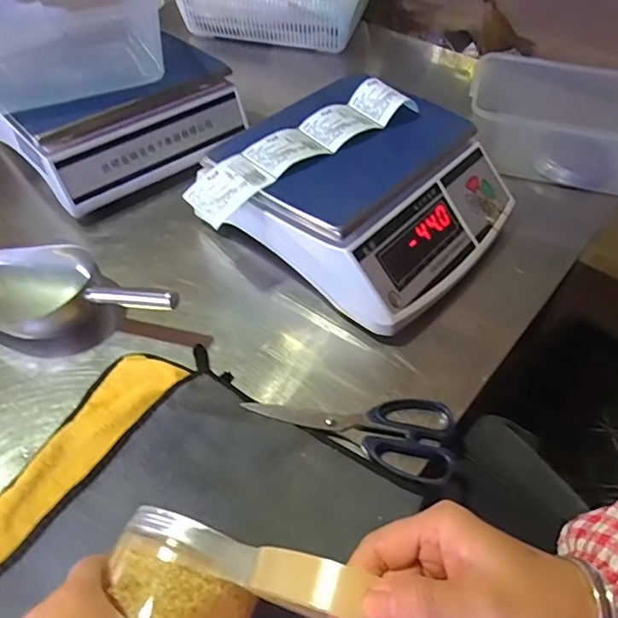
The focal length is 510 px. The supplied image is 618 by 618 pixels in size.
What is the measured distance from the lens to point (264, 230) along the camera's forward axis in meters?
0.550

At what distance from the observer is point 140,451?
435mm

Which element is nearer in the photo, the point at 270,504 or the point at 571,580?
the point at 571,580

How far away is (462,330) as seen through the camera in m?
0.541

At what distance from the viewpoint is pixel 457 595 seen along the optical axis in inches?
8.62

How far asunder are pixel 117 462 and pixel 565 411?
2.313 feet

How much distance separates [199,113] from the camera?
0.696 meters

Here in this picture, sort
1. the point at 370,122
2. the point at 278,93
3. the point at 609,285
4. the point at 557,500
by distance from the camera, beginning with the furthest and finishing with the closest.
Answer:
1. the point at 609,285
2. the point at 278,93
3. the point at 370,122
4. the point at 557,500

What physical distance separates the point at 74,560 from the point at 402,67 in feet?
3.776

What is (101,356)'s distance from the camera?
51.8cm

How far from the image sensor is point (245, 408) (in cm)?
46.8

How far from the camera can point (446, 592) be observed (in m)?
0.220

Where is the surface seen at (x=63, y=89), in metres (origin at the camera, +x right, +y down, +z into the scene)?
(-0.327, -0.293, 0.679)

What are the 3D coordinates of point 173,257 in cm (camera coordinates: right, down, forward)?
(-16.4, -6.3, 61.8)

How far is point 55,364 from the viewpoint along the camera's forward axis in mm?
511

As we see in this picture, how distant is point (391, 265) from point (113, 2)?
551mm

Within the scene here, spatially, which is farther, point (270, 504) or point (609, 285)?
point (609, 285)

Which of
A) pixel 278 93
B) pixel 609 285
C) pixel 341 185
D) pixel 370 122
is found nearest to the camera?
pixel 341 185

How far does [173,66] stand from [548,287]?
56.1 cm

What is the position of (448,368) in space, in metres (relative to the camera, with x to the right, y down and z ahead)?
(0.141, 0.060, 0.515)

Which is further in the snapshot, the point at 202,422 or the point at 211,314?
the point at 211,314

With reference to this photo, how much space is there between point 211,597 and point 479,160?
54.1 cm

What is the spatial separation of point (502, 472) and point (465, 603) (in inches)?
11.02
